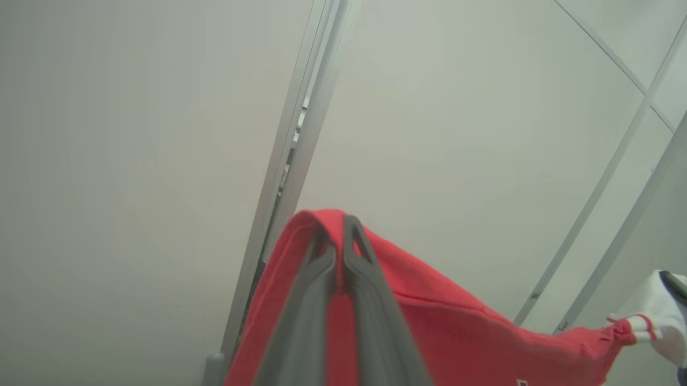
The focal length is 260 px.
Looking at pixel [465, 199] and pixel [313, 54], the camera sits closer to pixel [313, 54].
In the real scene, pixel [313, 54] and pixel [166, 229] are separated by 14.3 inches, point to point.
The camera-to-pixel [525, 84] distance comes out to 22.4 inches.
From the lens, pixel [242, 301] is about 21.4 inches away.
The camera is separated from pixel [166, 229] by 16.9 inches.
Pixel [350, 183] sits 20.4 inches from the camera.
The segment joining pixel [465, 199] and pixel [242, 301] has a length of 21.5 inches.
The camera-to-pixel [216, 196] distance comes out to 17.1 inches.
